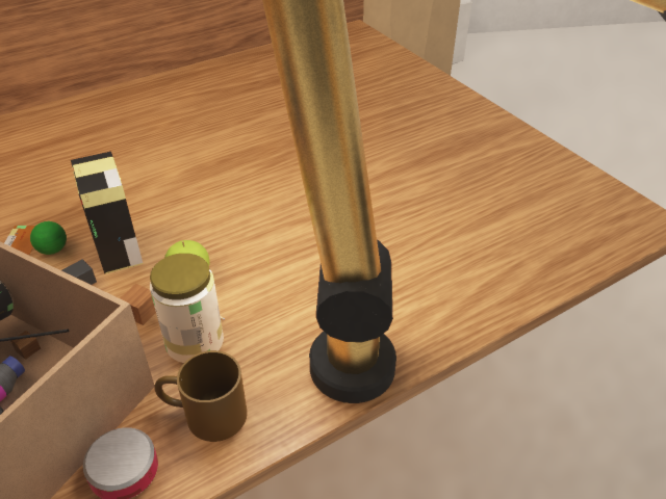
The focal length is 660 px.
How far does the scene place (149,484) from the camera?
80.5cm

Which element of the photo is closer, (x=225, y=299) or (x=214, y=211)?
(x=225, y=299)

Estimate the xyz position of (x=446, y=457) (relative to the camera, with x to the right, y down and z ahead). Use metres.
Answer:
(0.312, 0.570, 1.792)

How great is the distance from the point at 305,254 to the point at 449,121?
0.528 m

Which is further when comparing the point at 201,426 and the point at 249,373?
the point at 249,373

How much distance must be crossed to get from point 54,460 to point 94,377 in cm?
10.5

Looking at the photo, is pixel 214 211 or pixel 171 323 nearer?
pixel 171 323

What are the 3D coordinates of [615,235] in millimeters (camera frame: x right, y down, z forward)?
(500, -25, 1159)

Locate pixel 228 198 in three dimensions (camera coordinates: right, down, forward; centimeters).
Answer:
(-19.7, -9.7, 123.7)

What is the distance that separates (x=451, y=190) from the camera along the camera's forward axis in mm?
1255

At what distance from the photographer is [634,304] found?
2218 mm

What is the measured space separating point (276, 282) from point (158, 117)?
59.0 cm

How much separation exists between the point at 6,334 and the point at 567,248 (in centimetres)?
91.7

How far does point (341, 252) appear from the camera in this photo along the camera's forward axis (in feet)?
2.434

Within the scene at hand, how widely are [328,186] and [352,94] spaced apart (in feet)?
0.329

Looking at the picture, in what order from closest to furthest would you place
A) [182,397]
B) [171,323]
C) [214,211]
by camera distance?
[182,397], [171,323], [214,211]

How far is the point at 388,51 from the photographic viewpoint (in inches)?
66.74

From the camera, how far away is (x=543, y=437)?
1.840 meters

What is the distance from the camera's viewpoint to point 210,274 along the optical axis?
0.897 meters

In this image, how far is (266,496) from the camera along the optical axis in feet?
5.607

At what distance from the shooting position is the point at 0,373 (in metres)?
0.878

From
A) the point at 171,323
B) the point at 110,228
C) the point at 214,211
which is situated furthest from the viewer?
the point at 214,211

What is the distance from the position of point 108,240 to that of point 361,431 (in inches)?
41.73
